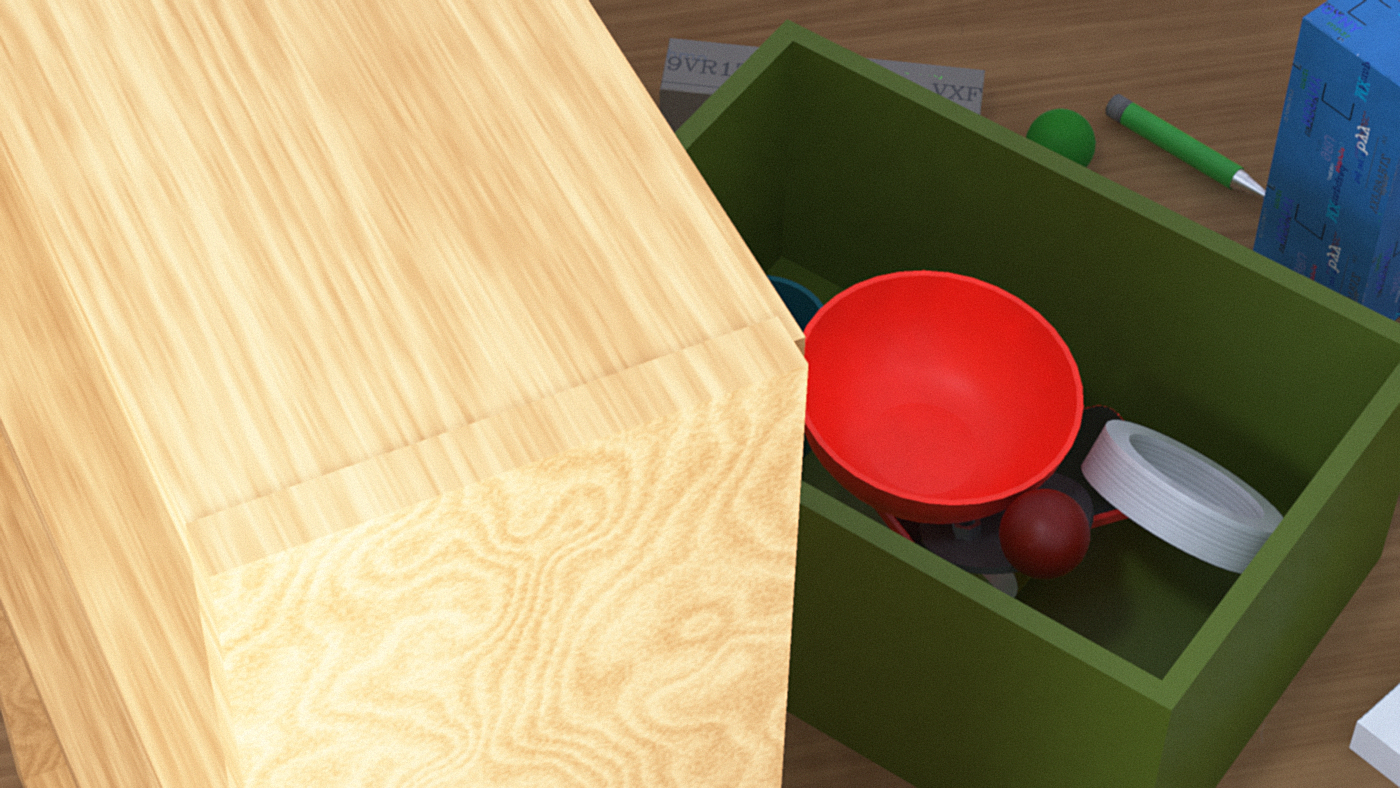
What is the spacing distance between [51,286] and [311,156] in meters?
0.325

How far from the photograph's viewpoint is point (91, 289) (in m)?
0.834

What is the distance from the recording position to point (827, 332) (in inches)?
64.95

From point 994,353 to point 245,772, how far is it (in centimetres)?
87.8

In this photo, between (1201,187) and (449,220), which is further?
(1201,187)

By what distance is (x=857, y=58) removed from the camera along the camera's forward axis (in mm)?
1726

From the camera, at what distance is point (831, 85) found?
173.8cm

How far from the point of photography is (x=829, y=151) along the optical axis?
177.5 centimetres

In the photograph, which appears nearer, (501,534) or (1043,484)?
(501,534)

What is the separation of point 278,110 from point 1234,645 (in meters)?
0.761

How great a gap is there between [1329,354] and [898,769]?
294mm

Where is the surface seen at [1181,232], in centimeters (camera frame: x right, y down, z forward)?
(23.7, -8.0, 165.2)

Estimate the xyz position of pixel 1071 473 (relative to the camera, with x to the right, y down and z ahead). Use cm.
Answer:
(18.8, 4.0, 169.6)

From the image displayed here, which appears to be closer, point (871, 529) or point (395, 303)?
point (395, 303)

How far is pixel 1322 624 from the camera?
1.687 metres

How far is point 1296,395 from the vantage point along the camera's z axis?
1678 millimetres

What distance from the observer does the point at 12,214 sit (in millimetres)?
1184
